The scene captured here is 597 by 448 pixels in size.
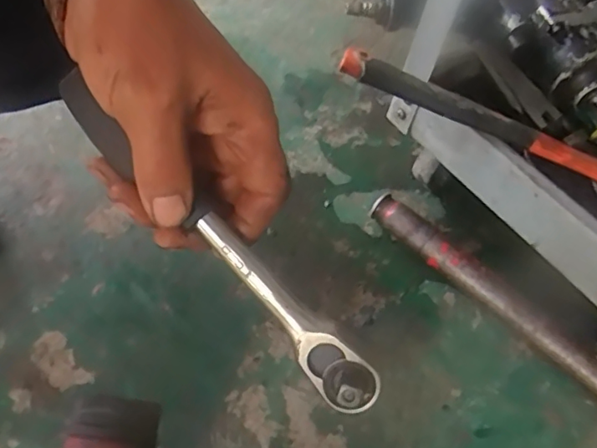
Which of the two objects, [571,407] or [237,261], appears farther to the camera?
[571,407]

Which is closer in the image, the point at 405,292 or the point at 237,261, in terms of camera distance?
the point at 237,261

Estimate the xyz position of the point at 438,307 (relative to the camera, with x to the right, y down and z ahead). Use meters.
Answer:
(0.138, 0.082, 0.535)

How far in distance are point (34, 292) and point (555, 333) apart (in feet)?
1.568

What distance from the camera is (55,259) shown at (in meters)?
0.525

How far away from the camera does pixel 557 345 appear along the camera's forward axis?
1.603 feet

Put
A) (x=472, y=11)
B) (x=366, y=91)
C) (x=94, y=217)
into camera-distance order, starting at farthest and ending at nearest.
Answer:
(x=366, y=91), (x=94, y=217), (x=472, y=11)

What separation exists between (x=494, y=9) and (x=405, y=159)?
0.190 meters

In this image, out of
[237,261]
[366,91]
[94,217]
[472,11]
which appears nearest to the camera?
[237,261]

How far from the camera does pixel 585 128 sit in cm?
50.4

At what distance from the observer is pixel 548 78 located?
1.561 ft

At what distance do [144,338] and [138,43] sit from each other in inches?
13.13

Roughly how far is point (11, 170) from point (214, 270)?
25.8 centimetres

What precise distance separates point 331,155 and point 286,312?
40.1cm

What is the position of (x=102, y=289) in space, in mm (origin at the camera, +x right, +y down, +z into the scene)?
(-184, 62, 511)

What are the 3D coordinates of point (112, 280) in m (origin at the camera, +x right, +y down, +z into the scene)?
(-0.177, 0.054, 0.518)

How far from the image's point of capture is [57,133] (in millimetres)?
626

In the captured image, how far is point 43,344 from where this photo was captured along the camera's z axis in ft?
1.576

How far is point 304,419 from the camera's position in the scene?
459 millimetres

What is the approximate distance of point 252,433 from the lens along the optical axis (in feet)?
1.483

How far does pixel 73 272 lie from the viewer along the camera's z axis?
1.708ft

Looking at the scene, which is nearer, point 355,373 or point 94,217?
point 355,373

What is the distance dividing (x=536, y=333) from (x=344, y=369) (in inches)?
12.59
